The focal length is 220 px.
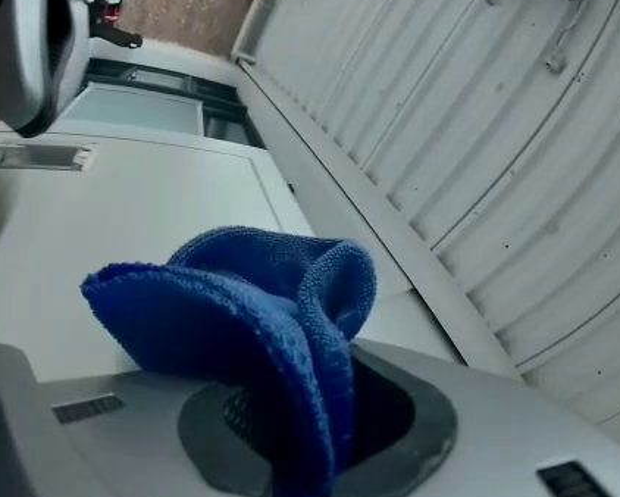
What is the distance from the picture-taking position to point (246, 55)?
321.9cm

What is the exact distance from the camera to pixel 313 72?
1873 millimetres

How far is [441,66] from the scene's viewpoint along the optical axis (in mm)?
912

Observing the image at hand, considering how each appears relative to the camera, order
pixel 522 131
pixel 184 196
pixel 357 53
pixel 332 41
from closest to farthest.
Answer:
pixel 184 196 → pixel 522 131 → pixel 357 53 → pixel 332 41

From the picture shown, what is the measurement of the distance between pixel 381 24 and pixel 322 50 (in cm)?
76.0

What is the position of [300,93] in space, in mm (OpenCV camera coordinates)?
(-123, -1665, 2063)

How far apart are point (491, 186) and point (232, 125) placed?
2600 mm

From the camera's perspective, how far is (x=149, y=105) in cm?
173.0

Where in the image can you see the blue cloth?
(251, 321)

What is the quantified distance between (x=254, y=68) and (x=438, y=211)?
3.92 meters

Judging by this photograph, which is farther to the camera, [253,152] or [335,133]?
[335,133]

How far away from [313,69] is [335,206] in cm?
170.0

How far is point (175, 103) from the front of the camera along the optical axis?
197.3cm

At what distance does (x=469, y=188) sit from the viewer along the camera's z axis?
2.990 ft

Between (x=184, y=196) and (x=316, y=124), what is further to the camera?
(x=316, y=124)

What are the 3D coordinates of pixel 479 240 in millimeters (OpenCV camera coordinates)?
(810, -23, 899)

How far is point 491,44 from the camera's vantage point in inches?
25.97

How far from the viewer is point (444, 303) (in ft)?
2.96
